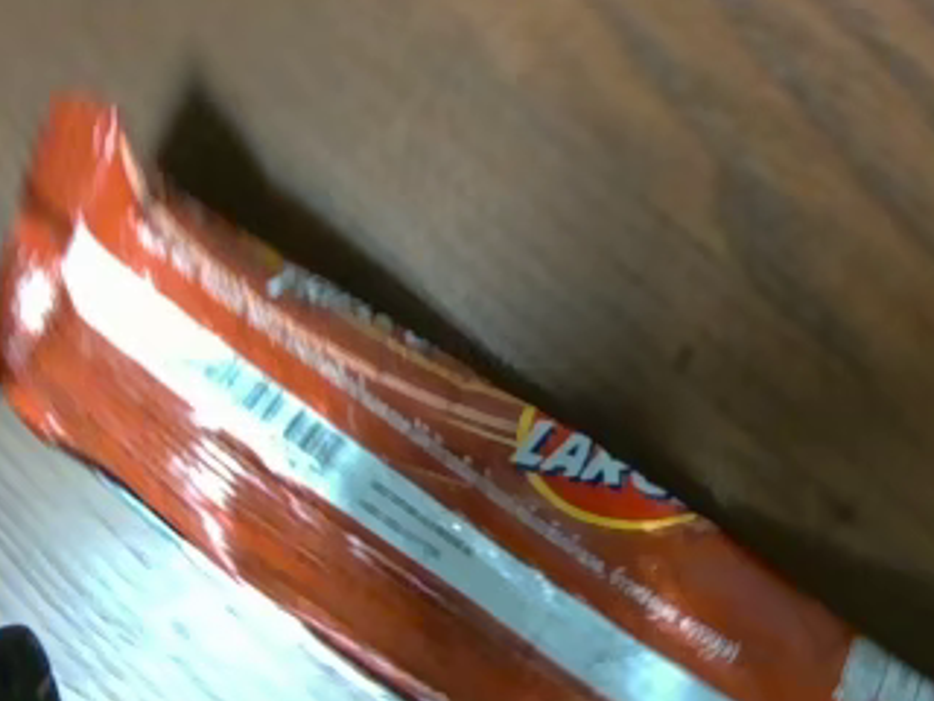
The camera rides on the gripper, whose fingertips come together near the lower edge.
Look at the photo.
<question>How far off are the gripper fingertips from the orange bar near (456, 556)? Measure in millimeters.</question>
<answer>42</answer>
